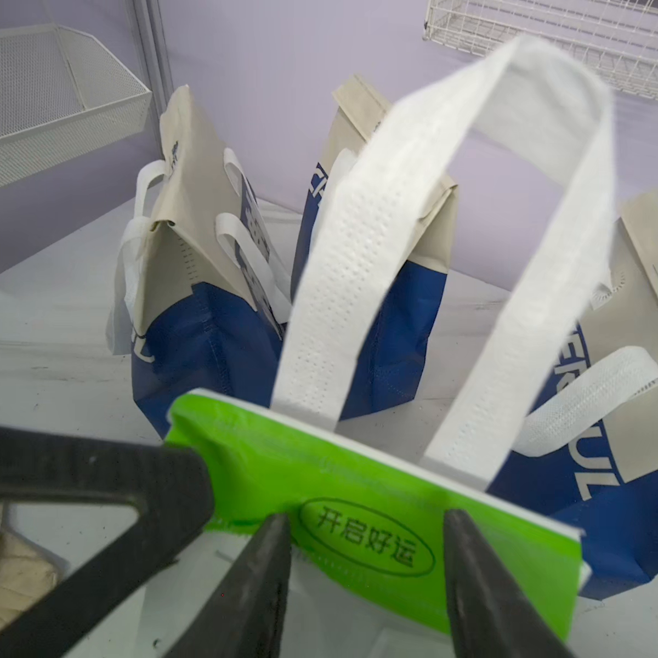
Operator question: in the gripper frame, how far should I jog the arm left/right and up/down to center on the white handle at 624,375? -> To center the white handle at 624,375 on the tool axis, the gripper moves 0.148 m to the right and 0.033 m down.
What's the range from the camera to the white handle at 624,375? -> The distance between the lens and the white handle at 624,375 is 0.212 m.
